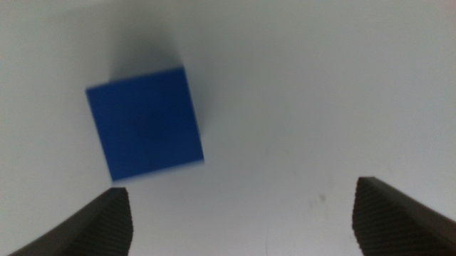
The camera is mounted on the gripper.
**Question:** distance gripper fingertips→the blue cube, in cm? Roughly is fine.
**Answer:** 7

